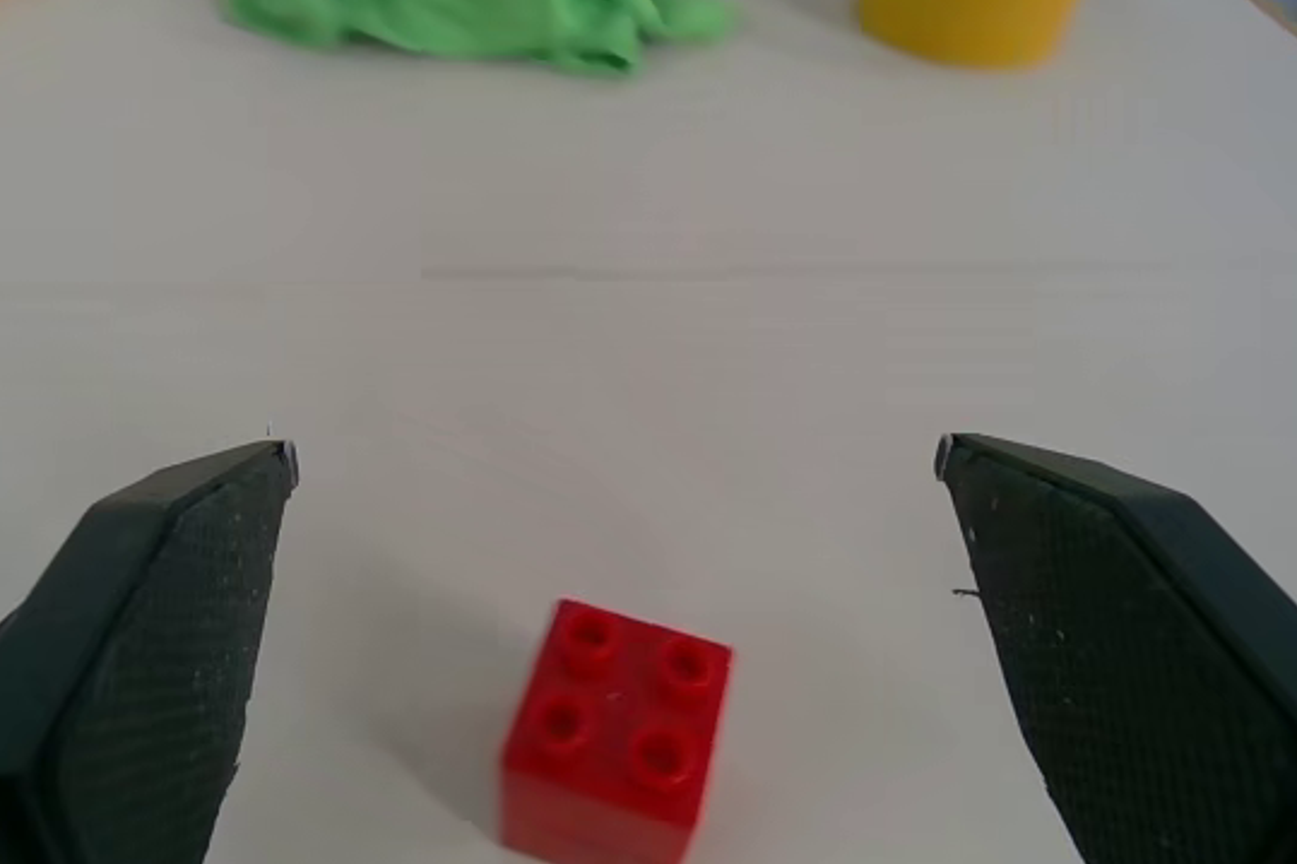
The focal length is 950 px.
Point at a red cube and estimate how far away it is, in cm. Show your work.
Pixel: (609, 744)
Edge pixels: (517, 715), (706, 778)
Span in pixels = √((706 - 517)² + (778 - 715)²) = 199 px
Physical span ≈ 3.1 cm
Distance from the camera = focal length × physical span / span in pixels = 950 × 3.1 / 199 = 14.8 cm
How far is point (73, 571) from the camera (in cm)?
6.8
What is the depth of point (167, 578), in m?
0.070
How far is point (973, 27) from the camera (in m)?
0.386
